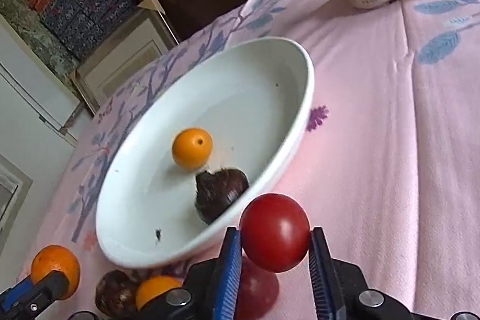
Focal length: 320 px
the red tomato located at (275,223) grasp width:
0.025 metres
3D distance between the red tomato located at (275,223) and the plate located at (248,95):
0.219 metres
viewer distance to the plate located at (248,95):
0.314 metres
